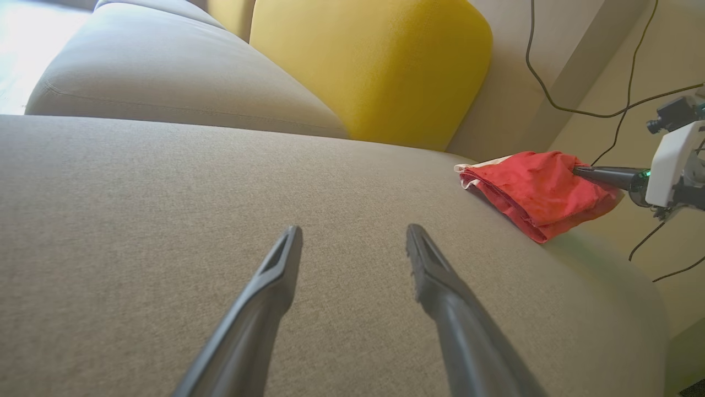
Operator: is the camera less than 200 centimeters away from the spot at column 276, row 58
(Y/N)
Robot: Y
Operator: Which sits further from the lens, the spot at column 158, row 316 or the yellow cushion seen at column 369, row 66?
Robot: The farther one is the yellow cushion seen at column 369, row 66.
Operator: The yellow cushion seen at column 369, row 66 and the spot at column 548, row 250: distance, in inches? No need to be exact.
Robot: The distance is about 20 inches.
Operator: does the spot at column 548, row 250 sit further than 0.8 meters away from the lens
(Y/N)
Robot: N
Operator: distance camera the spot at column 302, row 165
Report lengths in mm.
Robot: I'd say 279 millimeters.
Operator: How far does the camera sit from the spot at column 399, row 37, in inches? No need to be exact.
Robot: Approximately 23 inches.
